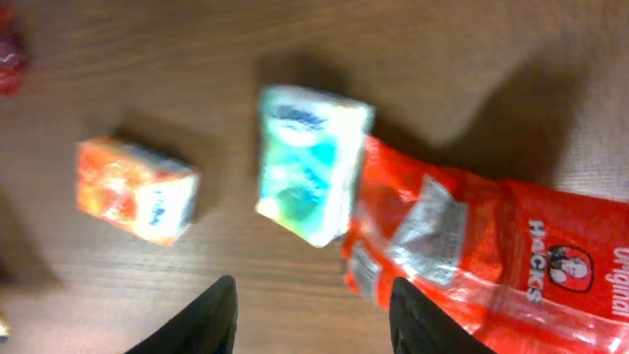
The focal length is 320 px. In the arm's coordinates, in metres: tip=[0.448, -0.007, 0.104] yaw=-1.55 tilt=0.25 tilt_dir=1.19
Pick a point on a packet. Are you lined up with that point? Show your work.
Packet: pixel (298, 183)
Going straight down, the gripper lands at: (354, 173)
Offset right in the image ≈ -0.025 m
Offset up in the image ≈ 0.007 m, ignoring height (the point only appears below the landing spot because of the viewpoint)
Image right, in the arm's axes = (cos(yaw), sin(yaw)) = (cos(-1.55), sin(-1.55)) = (0.021, -1.000)
Image up, in the arm's axes = (-sin(yaw), cos(yaw)) = (1.000, 0.021)
Move = offset right · image right + offset up · image up = -0.025 · (0.021, -1.000) + 0.007 · (1.000, 0.021) = (0.006, 0.025) m
New position = tip + move = (0.448, -0.007) + (0.006, 0.025) = (0.454, 0.018) m
Distance to move = √(0.006² + 0.025²) = 0.026 m
Lined up (within 0.02 m)? 0.026 ≥ 0.02, so no
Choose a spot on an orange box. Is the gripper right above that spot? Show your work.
Orange box: pixel (136, 186)
Going straight down, the gripper lands at: (354, 173)
Offset right in the image ≈ -0.136 m
Offset up in the image ≈ -0.009 m
Image right, in the arm's axes = (cos(yaw), sin(yaw)) = (cos(-1.55), sin(-1.55)) = (0.021, -1.000)
Image up, in the arm's axes = (-sin(yaw), cos(yaw)) = (1.000, 0.021)
Move = offset right · image right + offset up · image up = -0.136 · (0.021, -1.000) + (-0.009) · (1.000, 0.021) = (-0.012, 0.136) m
New position = tip + move = (0.448, -0.007) + (-0.012, 0.136) = (0.436, 0.129) m
Distance to move = √((-0.012)² + 0.136²) = 0.137 m
Lined up (within 0.02 m)? 0.137 ≥ 0.02, so no
